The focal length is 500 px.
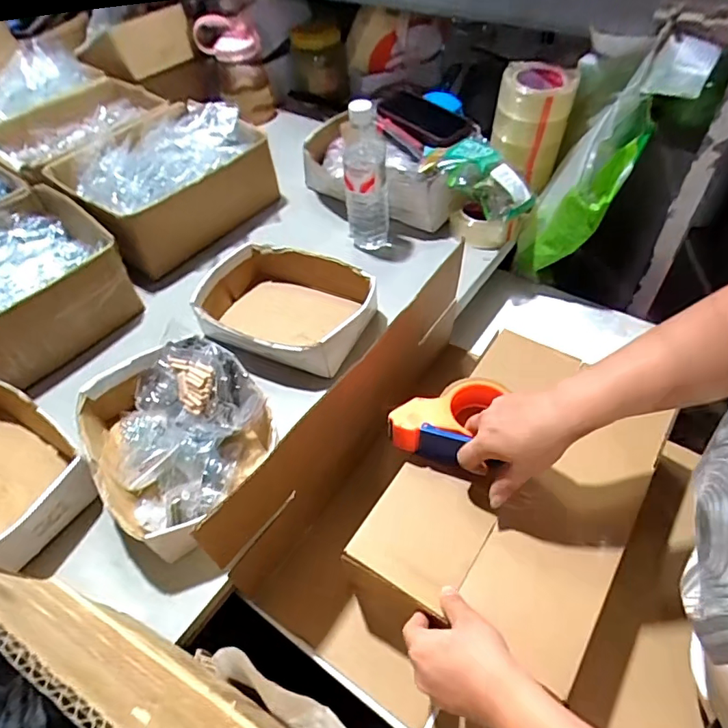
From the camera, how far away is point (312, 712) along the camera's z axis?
1.251ft

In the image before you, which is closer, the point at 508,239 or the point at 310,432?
the point at 310,432

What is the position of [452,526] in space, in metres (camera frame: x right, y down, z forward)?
(0.094, 0.172, 0.521)

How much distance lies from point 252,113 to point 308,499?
4.139 ft

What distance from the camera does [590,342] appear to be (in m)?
0.826

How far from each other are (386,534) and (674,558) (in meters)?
0.348

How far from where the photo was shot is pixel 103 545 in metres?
0.554

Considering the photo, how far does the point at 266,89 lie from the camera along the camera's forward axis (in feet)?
4.432

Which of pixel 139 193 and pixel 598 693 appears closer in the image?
pixel 598 693

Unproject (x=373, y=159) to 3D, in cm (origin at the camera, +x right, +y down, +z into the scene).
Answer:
(1.7, -34.0, 82.9)

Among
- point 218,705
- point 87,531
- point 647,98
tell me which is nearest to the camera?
point 218,705

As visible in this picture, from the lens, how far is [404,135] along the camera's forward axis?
0.907 m

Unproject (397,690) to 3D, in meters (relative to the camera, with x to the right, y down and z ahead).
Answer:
(0.036, 0.342, 0.514)

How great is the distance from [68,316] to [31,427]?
168 millimetres

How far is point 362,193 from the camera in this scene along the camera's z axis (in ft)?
2.605

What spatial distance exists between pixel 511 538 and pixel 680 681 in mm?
251

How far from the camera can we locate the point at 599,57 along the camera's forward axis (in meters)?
0.725

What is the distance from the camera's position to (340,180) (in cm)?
86.7

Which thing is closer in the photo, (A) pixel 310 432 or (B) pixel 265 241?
(A) pixel 310 432

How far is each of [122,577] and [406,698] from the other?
327 millimetres

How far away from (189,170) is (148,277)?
20.3 centimetres

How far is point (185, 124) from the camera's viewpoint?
1.024m

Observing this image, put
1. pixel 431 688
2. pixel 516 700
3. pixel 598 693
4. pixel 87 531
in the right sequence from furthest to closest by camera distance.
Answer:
1. pixel 87 531
2. pixel 598 693
3. pixel 431 688
4. pixel 516 700
